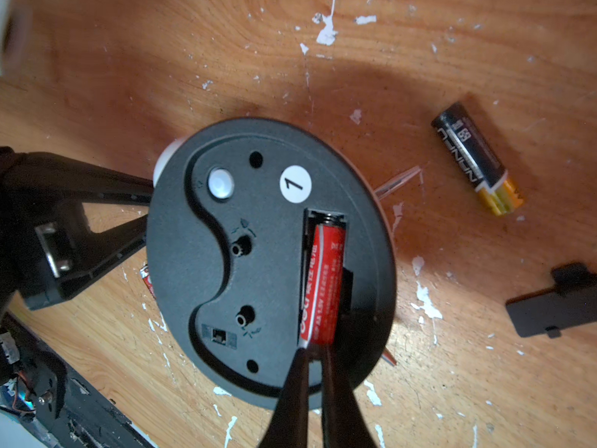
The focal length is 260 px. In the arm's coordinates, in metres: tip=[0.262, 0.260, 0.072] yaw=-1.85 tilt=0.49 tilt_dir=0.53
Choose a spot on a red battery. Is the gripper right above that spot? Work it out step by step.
Red battery: pixel (325, 279)
Going straight down, the gripper lands at: (318, 360)
Gap right in the image ≈ 0.001 m
Gap up in the image ≈ 0.028 m
Image right, in the arm's axes = (cos(yaw), sin(yaw)) = (cos(-1.85), sin(-1.85)) = (-0.276, -0.961)
Image up, in the arm's axes = (-sin(yaw), cos(yaw)) = (0.961, -0.276)
Move = gap right × image right + gap up × image up = 0.001 × (-0.276, -0.961) + 0.028 × (0.961, -0.276) = (0.027, -0.009) m
Goal = tip + move = (0.262, 0.260) + (0.027, -0.009) = (0.289, 0.251) m
Length of the move = √(0.027² + (-0.009)²) = 0.028 m
Lined up (within 0.02 m)? 0.028 ≥ 0.02, so no
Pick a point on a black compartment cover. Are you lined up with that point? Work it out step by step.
Black compartment cover: pixel (591, 298)
Going straight down, the gripper lands at: (318, 360)
Gap right in the image ≈ 0.103 m
Gap up in the image ≈ 0.016 m
Image right, in the arm's axes = (cos(yaw), sin(yaw)) = (cos(-1.85), sin(-1.85)) = (-0.276, -0.961)
Image up, in the arm's axes = (-sin(yaw), cos(yaw)) = (0.961, -0.276)
Move = gap right × image right + gap up × image up = 0.103 × (-0.276, -0.961) + 0.016 × (0.961, -0.276) = (-0.013, -0.103) m
Goal = tip + move = (0.262, 0.260) + (-0.013, -0.103) = (0.249, 0.157) m
Length of the move = √((-0.013)² + (-0.103)²) = 0.104 m
Lined up (within 0.02 m)? 0.104 ≥ 0.02, so no
